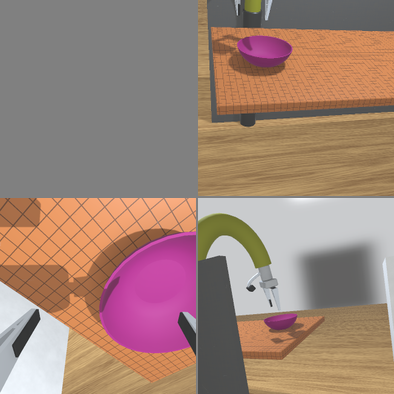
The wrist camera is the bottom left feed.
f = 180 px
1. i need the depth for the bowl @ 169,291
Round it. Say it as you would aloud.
ten inches
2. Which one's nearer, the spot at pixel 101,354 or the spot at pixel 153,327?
the spot at pixel 153,327
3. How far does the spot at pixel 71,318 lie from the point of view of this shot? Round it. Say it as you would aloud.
twelve inches
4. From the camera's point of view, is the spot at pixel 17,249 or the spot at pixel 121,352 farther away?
the spot at pixel 121,352
